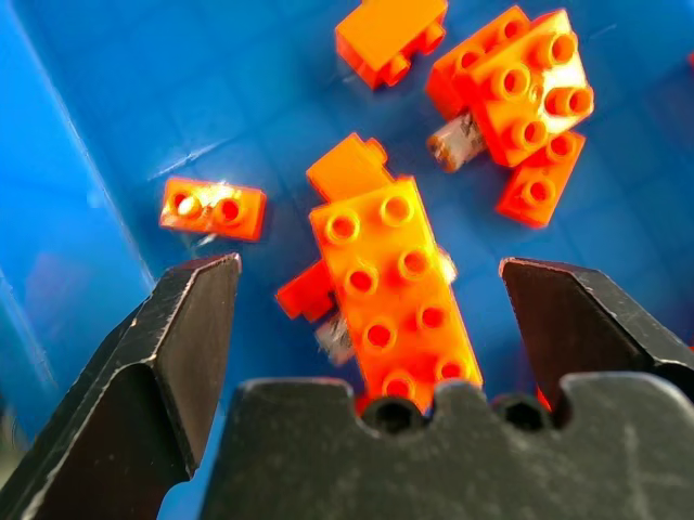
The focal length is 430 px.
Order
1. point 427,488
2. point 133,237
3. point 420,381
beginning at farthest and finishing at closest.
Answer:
point 133,237 > point 420,381 > point 427,488

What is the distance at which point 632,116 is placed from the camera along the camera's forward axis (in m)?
0.140

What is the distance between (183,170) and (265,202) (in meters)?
0.030

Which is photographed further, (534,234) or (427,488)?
(534,234)

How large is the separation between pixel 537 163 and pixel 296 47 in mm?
89

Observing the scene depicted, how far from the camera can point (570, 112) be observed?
0.121 metres

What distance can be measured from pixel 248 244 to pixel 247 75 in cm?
5.8

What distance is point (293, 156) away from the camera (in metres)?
0.142

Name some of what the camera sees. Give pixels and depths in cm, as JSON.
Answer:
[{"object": "long orange brick", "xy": [390, 294], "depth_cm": 11.0}]

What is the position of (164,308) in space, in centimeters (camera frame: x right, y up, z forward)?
(-2.9, -0.8, 7.0)

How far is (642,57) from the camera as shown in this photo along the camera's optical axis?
143 millimetres

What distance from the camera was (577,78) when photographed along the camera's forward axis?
0.400 feet

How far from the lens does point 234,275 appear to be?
0.106m

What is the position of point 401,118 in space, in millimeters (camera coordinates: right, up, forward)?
(20, 47, 142)

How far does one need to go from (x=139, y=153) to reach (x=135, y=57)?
0.112 ft

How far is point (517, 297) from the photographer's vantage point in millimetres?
99

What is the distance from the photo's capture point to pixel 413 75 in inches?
5.65

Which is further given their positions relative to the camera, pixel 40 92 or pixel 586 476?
pixel 40 92
